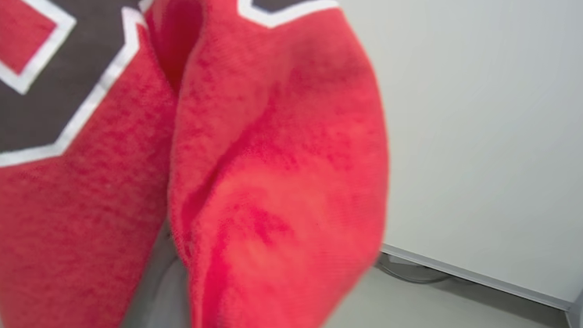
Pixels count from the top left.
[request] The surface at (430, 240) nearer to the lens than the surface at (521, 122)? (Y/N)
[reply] N
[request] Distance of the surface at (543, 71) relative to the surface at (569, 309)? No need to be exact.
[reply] approximately 402 millimeters
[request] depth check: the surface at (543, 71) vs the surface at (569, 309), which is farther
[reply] the surface at (569, 309)
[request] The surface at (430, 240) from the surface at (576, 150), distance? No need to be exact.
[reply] approximately 250 millimeters
